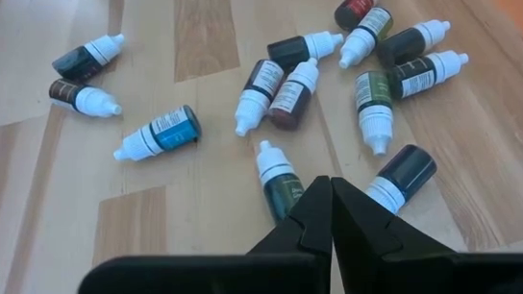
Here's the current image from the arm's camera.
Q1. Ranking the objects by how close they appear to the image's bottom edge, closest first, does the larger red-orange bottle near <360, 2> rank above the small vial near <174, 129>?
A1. no

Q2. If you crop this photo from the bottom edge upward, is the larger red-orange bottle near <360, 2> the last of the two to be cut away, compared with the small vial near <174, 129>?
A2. yes

